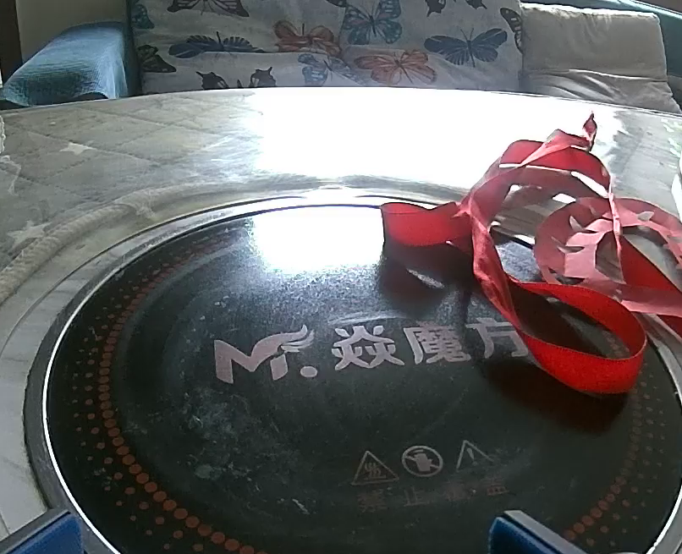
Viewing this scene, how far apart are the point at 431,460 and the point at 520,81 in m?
1.785

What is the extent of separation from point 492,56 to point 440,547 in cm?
176.1

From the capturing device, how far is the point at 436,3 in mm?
1644

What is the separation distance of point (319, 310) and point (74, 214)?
13.9cm

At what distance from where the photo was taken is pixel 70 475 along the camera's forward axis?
153mm

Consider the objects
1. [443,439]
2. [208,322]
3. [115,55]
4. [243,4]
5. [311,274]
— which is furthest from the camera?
[243,4]

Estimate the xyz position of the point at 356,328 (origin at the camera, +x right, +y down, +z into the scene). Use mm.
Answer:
(5, 18, 220)

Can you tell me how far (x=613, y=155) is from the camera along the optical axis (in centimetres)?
42.3

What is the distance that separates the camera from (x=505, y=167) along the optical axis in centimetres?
32.4

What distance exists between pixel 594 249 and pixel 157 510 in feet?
0.698

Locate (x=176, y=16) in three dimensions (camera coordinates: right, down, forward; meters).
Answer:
(-0.406, -0.688, 1.511)

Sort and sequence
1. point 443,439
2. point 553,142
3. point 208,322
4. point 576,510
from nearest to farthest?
point 576,510
point 443,439
point 208,322
point 553,142

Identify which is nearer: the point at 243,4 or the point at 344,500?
the point at 344,500

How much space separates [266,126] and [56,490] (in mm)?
299

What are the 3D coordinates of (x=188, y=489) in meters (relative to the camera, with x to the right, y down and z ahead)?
(-0.039, 0.054, 0.153)

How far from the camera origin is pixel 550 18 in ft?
5.656

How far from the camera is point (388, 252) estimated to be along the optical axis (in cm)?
26.8

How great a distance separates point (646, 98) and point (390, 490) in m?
1.960

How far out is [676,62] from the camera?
6.238 feet

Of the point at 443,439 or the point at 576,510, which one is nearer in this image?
the point at 576,510

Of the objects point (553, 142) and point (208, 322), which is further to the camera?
point (553, 142)

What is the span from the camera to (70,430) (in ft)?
0.549

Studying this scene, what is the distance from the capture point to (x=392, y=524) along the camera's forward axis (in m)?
0.149
